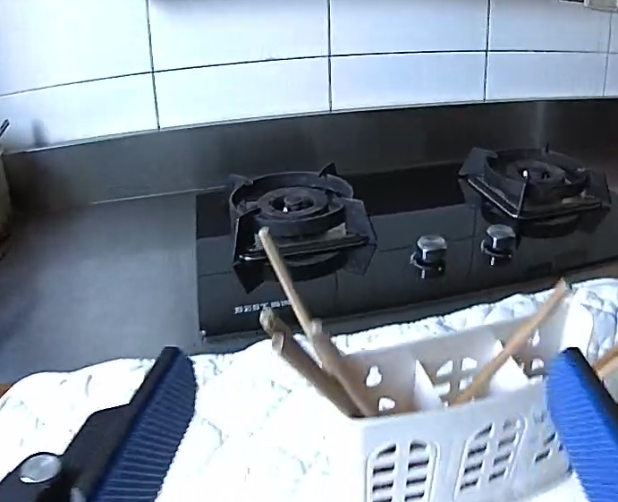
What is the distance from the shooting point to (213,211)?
92.7 centimetres

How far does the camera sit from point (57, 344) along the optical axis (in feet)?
2.06

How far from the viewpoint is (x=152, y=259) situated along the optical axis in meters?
0.80

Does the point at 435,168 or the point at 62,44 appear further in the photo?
the point at 435,168

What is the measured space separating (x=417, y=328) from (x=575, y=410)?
0.49 metres

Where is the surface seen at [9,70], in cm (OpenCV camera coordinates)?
(-56.6, -31.9, 87.7)

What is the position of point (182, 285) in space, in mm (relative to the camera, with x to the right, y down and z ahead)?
(-173, 47, 739)

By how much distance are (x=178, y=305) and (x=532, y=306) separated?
43.7 cm

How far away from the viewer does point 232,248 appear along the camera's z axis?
0.81 m

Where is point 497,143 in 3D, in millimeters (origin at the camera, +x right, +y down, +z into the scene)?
(395, -224, 1098)

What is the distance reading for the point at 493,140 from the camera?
1092 millimetres

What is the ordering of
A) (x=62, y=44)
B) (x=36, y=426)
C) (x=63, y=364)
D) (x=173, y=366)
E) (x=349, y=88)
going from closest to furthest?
1. (x=173, y=366)
2. (x=36, y=426)
3. (x=63, y=364)
4. (x=62, y=44)
5. (x=349, y=88)

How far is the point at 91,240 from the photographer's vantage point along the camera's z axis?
0.86m

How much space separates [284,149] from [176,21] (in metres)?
0.32

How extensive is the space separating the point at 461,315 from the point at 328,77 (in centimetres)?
58.1

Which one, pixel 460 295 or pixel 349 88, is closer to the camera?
pixel 460 295

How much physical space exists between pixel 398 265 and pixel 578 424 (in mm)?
664

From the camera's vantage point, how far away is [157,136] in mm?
970

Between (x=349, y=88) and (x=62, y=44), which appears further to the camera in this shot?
(x=349, y=88)

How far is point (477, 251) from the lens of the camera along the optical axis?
30.59 inches

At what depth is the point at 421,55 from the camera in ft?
3.33

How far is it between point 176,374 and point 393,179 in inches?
36.94

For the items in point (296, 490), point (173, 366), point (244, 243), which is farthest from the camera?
point (244, 243)
